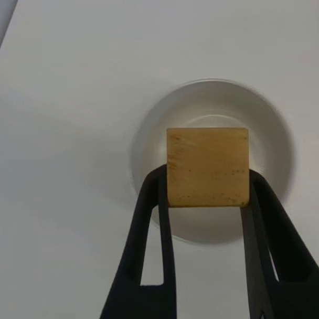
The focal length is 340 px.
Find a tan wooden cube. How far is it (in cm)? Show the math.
Location: (207, 165)
Edges: (208, 127), (208, 207)
Size in pixels = 207 - 127 = 80 px
Actual size ≈ 2.6 cm
Distance from the camera = focal length × actual size / size in pixels = 340 × 2.6 / 80 = 11.1 cm
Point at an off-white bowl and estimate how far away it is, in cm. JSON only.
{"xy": [279, 136], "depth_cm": 23.7}
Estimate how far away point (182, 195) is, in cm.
11.3
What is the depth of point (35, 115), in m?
0.307
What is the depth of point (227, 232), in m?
0.243
